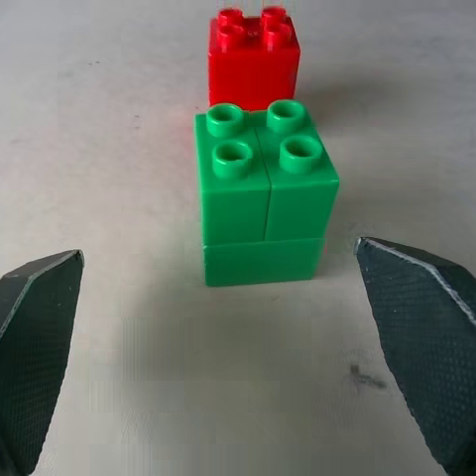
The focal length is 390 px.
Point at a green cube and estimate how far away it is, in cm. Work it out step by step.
Pixel: (265, 262)
Opposite edges: (204, 266), (319, 257)
Size in the image = sqrt((319 - 204)^2 + (266 - 257)^2) = 115 px
Actual size: about 3.1 cm
Depth = focal length * actual size / size in the image = 390 * 3.1 / 115 = 10.5 cm
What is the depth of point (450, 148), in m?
0.148
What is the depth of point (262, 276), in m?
0.112
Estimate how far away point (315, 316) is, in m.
0.105
